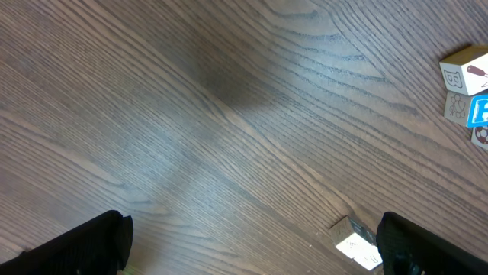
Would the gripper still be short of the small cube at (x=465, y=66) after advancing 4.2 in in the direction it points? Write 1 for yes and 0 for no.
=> 1
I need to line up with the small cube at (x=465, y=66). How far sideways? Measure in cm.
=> Roughly 18.5 cm to the right.
